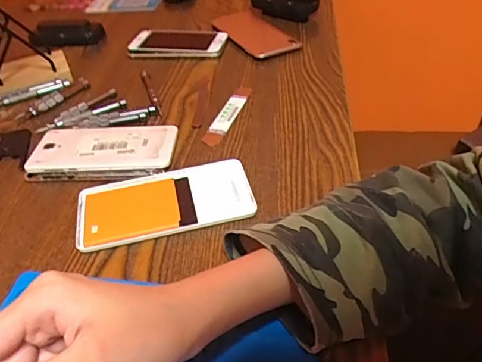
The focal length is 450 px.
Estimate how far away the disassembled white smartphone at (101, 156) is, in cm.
46.1
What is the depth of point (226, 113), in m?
0.507
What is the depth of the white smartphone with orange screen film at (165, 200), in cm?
39.9
